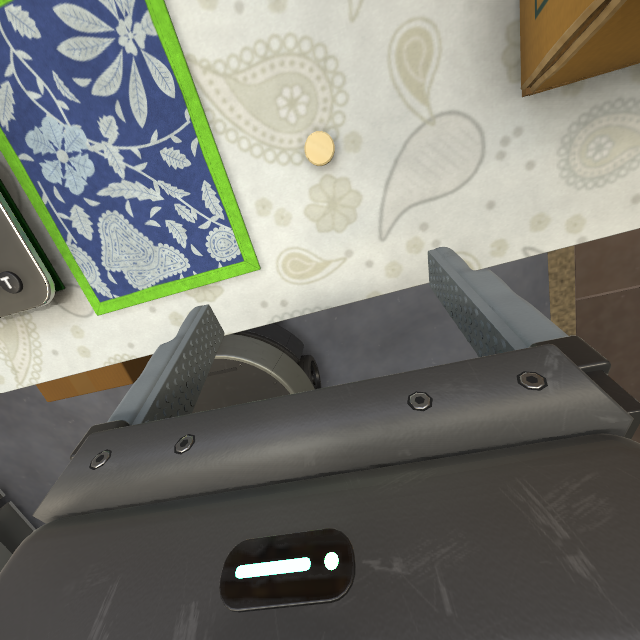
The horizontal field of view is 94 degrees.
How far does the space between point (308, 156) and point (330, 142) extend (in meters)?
0.017

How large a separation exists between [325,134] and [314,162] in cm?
1.8

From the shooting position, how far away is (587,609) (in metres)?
0.031

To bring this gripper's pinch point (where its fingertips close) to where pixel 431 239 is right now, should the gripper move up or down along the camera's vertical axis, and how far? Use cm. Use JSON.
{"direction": "up", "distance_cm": 4.6}

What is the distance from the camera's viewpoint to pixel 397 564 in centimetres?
3.8

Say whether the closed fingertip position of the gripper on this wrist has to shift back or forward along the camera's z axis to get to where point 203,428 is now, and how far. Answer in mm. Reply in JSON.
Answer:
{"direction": "back", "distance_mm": 86}

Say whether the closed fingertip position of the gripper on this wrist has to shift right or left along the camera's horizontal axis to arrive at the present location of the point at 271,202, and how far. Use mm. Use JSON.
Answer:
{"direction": "left", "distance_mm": 35}

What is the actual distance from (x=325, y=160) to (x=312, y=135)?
0.056 feet

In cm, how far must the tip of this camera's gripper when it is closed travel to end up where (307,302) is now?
9.3

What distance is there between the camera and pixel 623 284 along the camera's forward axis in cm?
93.1

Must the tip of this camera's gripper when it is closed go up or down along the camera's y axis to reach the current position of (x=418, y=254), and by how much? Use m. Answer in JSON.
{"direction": "up", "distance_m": 0.036}

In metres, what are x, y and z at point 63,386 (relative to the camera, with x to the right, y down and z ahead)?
(-0.491, 0.127, 0.569)

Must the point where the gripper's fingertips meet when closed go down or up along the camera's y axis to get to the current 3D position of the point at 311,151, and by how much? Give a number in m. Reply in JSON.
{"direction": "up", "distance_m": 0.100}

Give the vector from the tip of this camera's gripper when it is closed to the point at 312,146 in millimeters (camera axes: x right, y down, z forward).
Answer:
(-4, -103, 45)

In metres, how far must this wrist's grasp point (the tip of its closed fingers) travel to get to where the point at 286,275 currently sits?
0.092

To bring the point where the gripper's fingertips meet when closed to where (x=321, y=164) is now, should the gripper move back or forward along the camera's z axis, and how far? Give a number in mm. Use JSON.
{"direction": "forward", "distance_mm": 49}

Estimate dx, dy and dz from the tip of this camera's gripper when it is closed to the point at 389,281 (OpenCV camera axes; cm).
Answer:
(5.5, -1.7, 8.0)

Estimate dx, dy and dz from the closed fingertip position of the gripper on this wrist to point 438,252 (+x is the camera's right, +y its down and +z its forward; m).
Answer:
(0.055, -0.018, -0.018)

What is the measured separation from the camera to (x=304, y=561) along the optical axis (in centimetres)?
4.0

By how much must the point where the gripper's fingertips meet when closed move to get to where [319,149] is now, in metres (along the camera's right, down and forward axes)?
(0.001, -0.101, 0.046)
